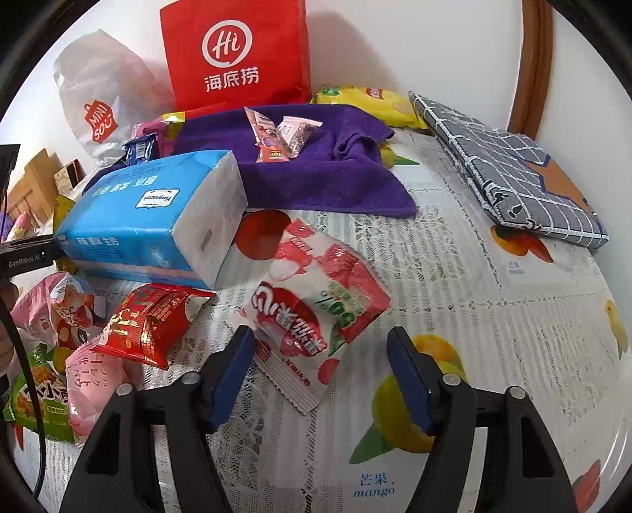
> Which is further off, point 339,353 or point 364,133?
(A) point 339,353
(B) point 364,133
(B)
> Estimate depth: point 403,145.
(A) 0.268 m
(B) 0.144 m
(A)
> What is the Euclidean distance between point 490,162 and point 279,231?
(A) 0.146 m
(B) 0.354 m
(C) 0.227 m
(C)
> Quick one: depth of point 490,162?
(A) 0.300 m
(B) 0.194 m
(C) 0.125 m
(B)
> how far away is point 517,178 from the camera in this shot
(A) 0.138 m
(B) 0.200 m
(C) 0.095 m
(B)
